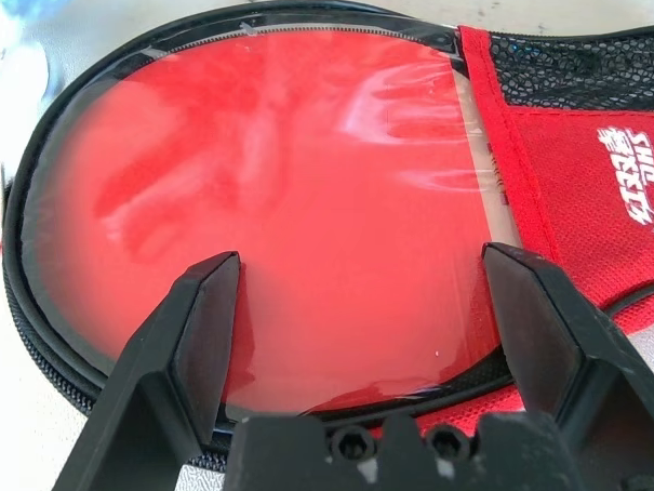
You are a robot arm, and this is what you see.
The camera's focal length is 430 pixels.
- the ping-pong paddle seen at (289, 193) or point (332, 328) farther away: the ping-pong paddle seen at (289, 193)
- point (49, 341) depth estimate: 12.2 cm
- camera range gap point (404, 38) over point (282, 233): 4.2 cm
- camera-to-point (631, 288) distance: 12.0 cm
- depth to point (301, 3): 19.1 cm
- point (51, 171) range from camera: 15.1 cm
